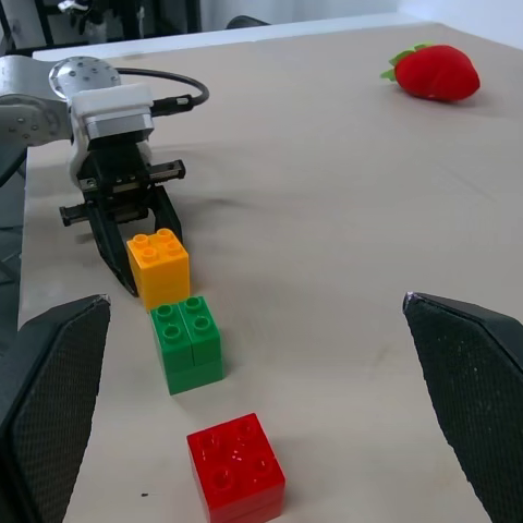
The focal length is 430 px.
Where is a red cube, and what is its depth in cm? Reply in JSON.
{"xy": [240, 478], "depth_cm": 15.7}
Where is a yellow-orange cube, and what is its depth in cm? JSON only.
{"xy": [158, 256], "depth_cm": 25.2}
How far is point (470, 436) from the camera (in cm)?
7.7
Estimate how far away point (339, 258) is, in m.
0.299
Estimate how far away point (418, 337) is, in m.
0.094
